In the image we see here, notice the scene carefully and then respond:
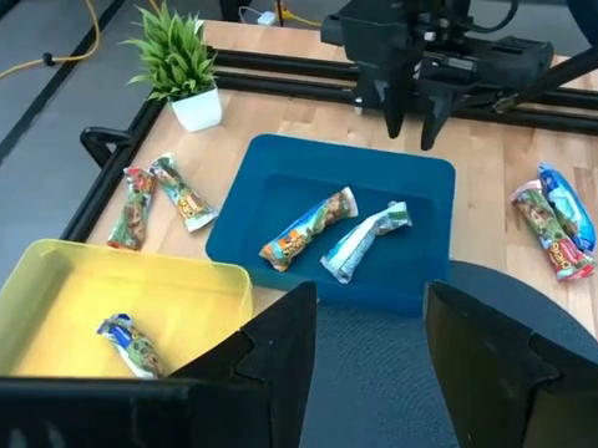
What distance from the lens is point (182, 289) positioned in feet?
1.59

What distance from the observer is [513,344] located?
0.07m

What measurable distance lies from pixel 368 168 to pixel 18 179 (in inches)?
71.62

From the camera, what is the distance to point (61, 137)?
191.2 centimetres

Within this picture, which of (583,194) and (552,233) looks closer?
(552,233)

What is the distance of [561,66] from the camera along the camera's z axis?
501 mm

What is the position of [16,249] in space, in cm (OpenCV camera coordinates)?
(-108.2, 9.9, 159.5)

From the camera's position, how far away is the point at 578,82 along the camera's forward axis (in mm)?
612

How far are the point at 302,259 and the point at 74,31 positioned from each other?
8.410ft

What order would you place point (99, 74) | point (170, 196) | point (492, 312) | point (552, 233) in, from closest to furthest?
point (492, 312) → point (552, 233) → point (170, 196) → point (99, 74)

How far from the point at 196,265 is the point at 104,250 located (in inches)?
4.39

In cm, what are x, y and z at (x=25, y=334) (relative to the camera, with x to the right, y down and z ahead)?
(-30.3, 12.3, 46.0)

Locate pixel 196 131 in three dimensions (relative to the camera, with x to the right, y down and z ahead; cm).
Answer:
(-15.6, -14.2, 62.7)

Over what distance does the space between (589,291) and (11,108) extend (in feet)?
8.07

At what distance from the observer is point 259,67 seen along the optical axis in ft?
2.24

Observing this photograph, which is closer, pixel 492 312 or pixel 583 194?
pixel 492 312

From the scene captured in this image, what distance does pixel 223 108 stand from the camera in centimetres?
64.9

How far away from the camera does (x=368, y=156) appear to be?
501 millimetres

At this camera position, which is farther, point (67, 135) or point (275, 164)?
point (67, 135)

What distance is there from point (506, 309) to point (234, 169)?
15.52 inches

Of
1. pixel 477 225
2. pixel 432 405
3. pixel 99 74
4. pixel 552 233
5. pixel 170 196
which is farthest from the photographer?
pixel 99 74

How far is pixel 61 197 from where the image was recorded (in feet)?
5.63

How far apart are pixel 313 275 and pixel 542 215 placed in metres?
0.29
